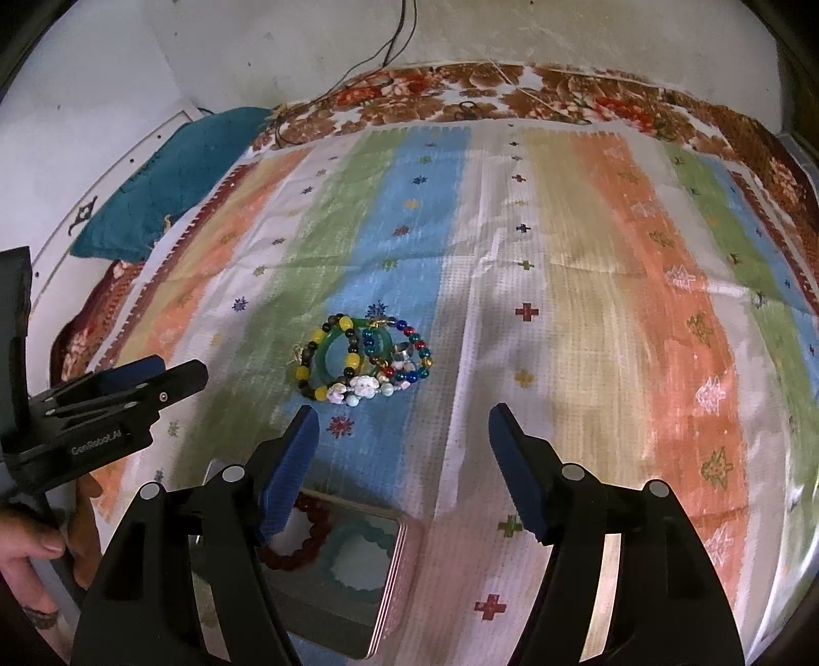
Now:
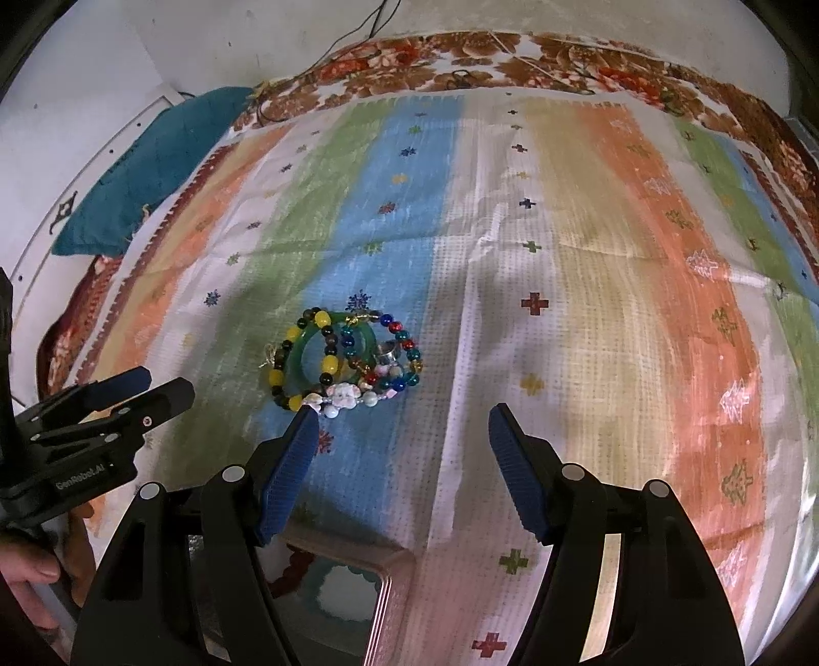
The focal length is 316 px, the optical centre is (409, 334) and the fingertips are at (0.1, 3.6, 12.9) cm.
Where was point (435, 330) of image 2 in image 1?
[442, 334]
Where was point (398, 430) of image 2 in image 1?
[411, 415]
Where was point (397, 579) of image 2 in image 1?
[407, 548]
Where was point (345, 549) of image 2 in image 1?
[362, 518]
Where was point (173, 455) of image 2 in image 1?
[200, 440]
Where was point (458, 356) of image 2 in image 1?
[462, 355]
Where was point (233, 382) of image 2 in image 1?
[261, 377]
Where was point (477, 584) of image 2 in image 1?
[479, 548]
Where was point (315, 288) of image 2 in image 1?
[338, 297]
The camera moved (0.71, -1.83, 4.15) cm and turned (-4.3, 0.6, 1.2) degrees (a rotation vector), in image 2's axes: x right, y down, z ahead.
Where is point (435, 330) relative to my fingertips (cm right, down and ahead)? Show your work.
In image 1: (442, 334)
Lens distortion: small
Without the rotation = (442, 334) rotated by (4.3, -0.6, -1.2) degrees = (438, 310)
Shift in y = 310 - 330 = -20 px
Pixels from centre = 310 - 334 = -24 px
Depth = (focal length × move down - pixels from centre × move ahead) / shift = (316 × (-1.83) - (-24) × 4.15) / (-20) = (-578.28 - (-99.6)) / (-20) = -478.68 / (-20) = 23.9 cm
Right of the camera = (x - centre x) × depth / focal length = (435 - 409) × 23.9 / 316 = 2.0 cm
Down from the camera = (y - centre y) × depth / focal length = (330 - 334) × 23.9 / 316 = -0.3 cm
From the fingertips = (right, down, depth) - fingertips = (2.0, -0.3, 23.9) - (0.1, 3.6, 12.9) = (1.9, -3.9, 11.0) cm
Would the fingertips close on that exact spot? no
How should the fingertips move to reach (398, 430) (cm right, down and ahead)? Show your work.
In image 1: (411, 415)
Lens distortion: small
Without the rotation = (411, 415) rotated by (4.3, -0.6, -1.2) degrees = (409, 390)
Shift in y = 390 - 430 = -40 px
Pixels from centre = 390 - 334 = 56 px
Depth = (focal length × move down - pixels from centre × move ahead) / shift = (316 × (-1.83) - 56 × 4.15) / (-40) = (-578.28 - 232.4) / (-40) = -810.68 / (-40) = 20.3 cm
Right of the camera ≈ -0.7 cm
Down from the camera ≈ 6.3 cm
From the fingertips = (right, down, depth) - fingertips = (-0.7, 6.3, 20.3) - (0.1, 3.6, 12.9) = (-0.8, 2.7, 7.4) cm
Would the fingertips close on that exact spot? no
